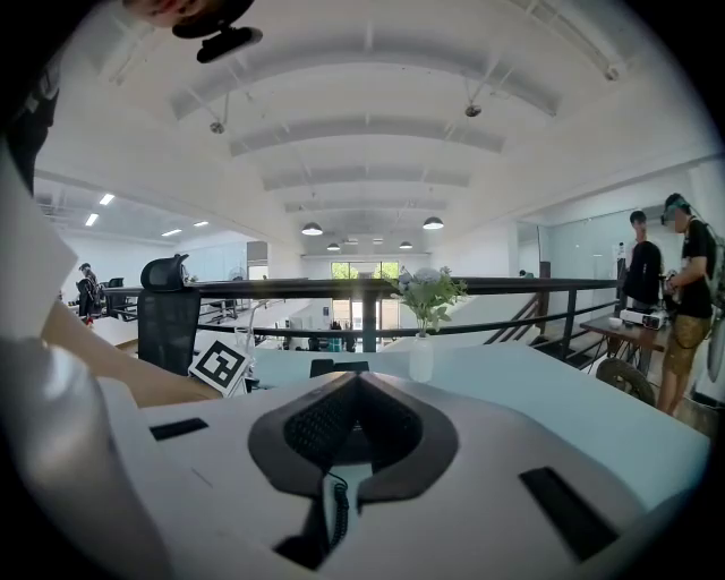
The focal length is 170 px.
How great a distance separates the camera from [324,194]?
14.708 ft

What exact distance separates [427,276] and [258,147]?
4.189 meters

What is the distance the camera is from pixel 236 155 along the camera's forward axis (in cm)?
260.2

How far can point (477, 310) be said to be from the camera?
2.461 m

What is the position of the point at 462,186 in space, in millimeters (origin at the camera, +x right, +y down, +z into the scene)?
(2653, -2686, 3785)

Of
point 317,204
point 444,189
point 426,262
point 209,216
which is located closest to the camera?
point 209,216

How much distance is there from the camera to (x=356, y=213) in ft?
17.956

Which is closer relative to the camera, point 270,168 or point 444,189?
point 270,168

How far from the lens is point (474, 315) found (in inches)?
96.87

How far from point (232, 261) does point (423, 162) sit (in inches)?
244.85

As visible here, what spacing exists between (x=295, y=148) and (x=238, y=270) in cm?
407.5

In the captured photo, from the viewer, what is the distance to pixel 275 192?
4.176 meters

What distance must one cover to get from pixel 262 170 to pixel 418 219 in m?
4.963

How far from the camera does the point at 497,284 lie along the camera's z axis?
0.688 m

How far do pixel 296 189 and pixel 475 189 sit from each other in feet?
15.913

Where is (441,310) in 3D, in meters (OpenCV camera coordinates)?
(0.217, 0.066, 0.447)

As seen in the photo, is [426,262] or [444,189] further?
[426,262]

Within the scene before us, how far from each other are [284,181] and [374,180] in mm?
2394

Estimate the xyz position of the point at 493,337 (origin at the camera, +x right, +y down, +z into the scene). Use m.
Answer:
(2.141, 0.819, 2.355)

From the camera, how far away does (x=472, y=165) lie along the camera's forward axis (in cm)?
307.1

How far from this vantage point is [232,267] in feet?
15.858

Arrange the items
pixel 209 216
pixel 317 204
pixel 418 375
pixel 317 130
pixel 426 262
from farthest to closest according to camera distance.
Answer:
pixel 426 262 > pixel 317 204 > pixel 209 216 > pixel 317 130 > pixel 418 375

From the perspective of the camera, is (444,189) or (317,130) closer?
(317,130)
